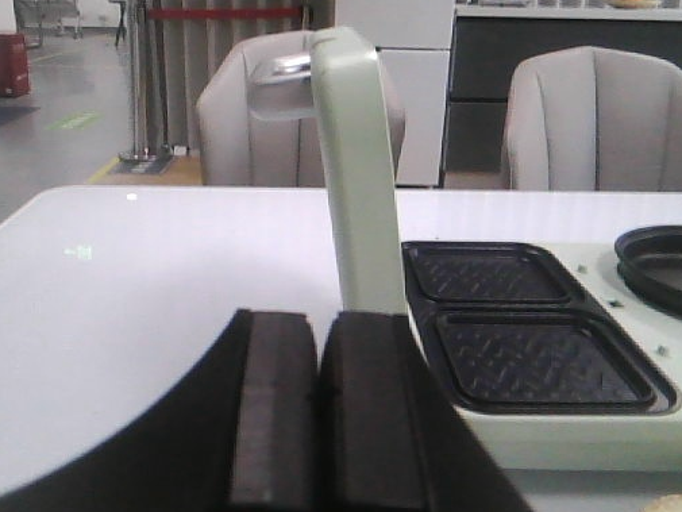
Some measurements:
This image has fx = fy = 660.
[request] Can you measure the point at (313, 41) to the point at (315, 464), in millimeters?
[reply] 362 mm
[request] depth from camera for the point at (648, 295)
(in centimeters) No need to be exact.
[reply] 49 cm
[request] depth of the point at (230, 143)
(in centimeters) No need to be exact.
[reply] 155 cm
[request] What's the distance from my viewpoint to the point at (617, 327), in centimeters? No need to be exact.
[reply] 46 cm
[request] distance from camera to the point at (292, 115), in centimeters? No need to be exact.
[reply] 35 cm
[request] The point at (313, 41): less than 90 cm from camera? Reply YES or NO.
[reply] YES
